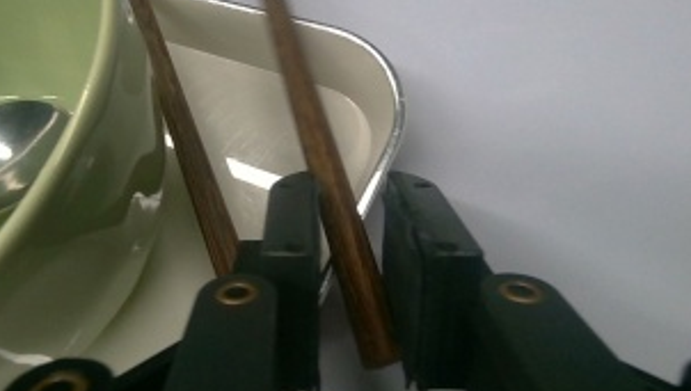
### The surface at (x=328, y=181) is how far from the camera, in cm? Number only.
10.1

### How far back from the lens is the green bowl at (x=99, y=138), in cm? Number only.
7.0

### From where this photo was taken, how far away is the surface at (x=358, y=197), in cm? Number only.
11.3

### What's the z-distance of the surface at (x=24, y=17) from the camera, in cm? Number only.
12.1

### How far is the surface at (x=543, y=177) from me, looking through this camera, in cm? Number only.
13.1

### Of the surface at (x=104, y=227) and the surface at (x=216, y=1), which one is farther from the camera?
surface at (x=216, y=1)

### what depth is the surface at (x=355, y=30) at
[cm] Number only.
16.1

